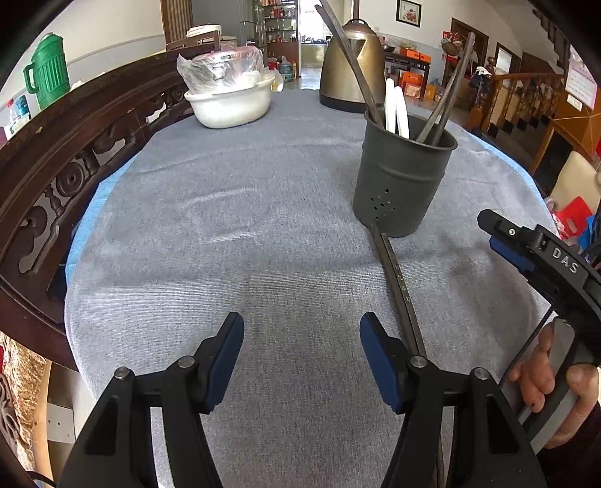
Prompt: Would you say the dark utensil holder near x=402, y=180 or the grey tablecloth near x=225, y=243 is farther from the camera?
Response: the grey tablecloth

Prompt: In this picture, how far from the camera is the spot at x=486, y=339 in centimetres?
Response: around 14.4 centimeters

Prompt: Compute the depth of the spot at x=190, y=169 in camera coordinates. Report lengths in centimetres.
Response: around 28.8 centimeters

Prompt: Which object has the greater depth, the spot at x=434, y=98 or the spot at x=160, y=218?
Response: the spot at x=434, y=98

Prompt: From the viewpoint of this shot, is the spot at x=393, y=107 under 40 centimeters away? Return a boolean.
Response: true

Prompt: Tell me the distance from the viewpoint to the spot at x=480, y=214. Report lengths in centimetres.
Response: around 14.9 centimeters

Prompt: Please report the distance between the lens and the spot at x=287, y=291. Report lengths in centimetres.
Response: around 17.8 centimeters

